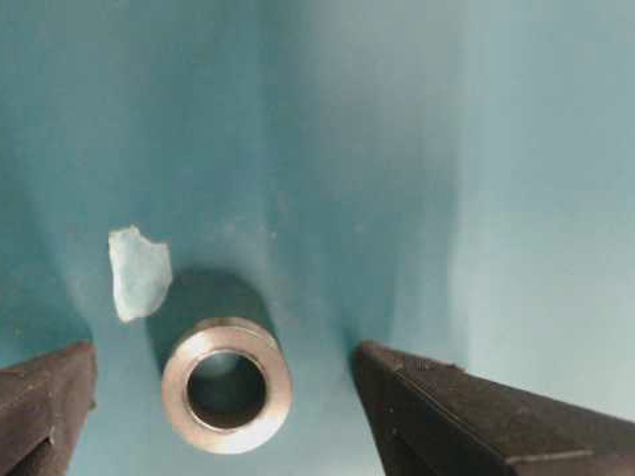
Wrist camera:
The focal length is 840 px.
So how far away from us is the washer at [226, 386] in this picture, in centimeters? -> 16.7 centimeters
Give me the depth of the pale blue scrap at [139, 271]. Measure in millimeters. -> 163 millimeters
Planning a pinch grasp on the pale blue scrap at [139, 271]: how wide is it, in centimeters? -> 1.2 centimeters
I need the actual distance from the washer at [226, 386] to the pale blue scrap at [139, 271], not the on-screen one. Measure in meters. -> 0.028 meters
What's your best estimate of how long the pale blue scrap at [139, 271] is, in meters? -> 0.018 meters
